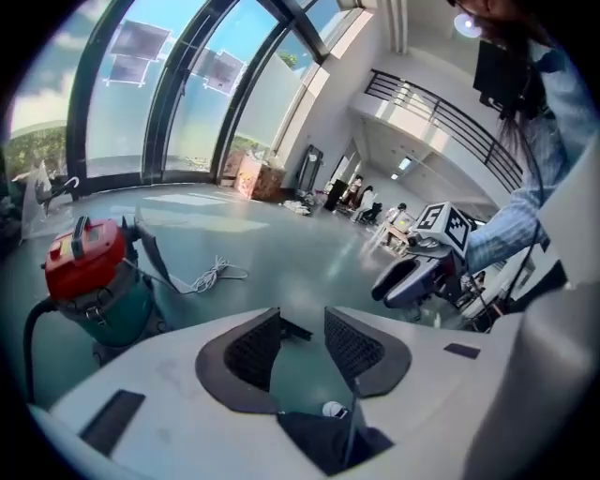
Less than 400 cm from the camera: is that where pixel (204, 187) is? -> Yep
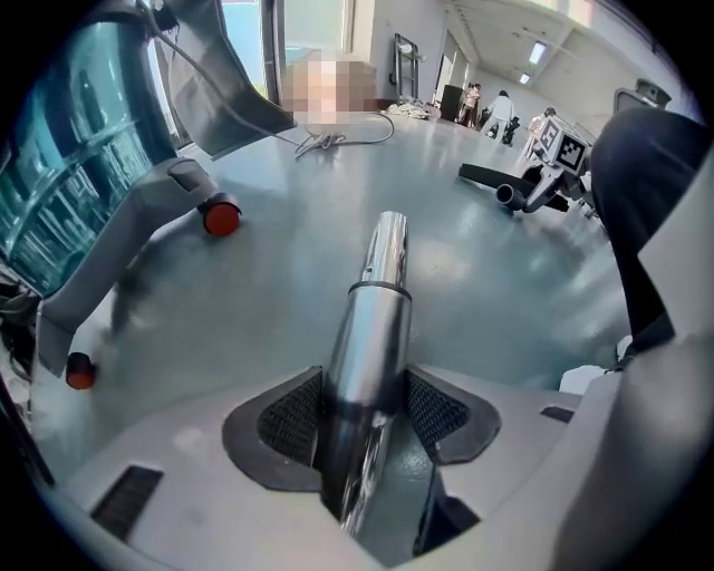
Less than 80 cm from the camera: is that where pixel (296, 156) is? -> Yep
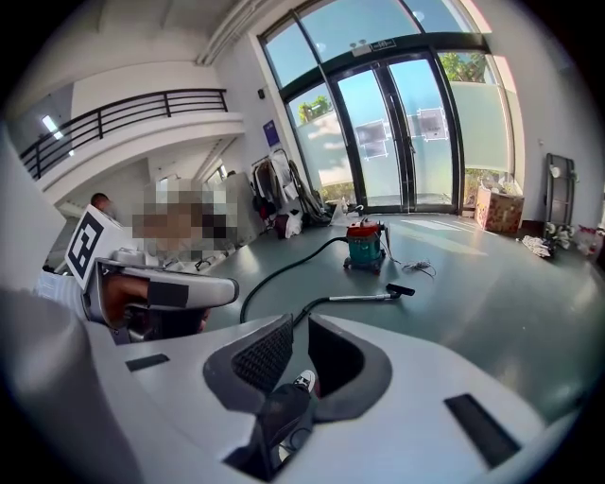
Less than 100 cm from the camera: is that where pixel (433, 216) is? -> Nope
